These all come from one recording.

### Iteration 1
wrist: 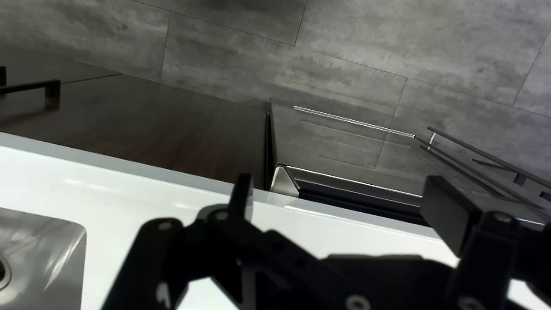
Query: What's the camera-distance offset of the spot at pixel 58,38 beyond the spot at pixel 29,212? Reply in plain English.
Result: Roughly 76.1 centimeters.
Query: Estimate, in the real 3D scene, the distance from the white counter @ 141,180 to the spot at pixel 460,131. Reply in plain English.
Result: Straight line: 133.6 centimeters.
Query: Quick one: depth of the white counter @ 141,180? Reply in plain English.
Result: 40.6 centimeters, roughly.
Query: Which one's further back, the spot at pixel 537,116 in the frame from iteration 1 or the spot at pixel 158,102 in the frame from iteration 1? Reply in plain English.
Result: The spot at pixel 537,116 in the frame from iteration 1 is further.

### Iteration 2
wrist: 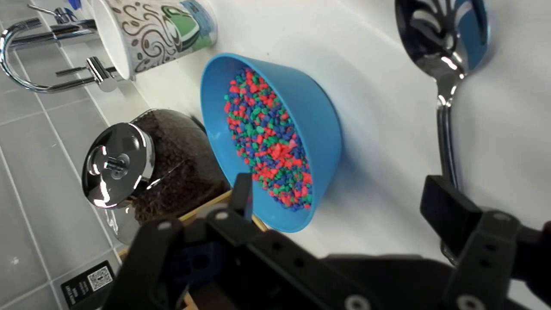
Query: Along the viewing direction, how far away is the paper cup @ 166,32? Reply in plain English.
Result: The depth is 33.8 centimeters.
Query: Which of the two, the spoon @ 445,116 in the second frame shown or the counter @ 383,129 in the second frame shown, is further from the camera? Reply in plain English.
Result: The counter is more distant.
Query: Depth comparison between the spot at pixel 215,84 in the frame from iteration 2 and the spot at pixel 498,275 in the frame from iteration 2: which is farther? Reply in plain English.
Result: The spot at pixel 215,84 in the frame from iteration 2 is further.
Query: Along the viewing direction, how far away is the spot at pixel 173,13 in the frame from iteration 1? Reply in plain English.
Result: Depth: 115.7 centimeters.
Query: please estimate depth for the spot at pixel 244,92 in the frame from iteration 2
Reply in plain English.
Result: Around 30.8 centimeters.
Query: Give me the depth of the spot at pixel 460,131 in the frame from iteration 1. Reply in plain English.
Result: About 133.9 centimeters from the camera.
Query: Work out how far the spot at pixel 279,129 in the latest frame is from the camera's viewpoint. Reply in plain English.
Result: Looks like 29.3 centimeters.
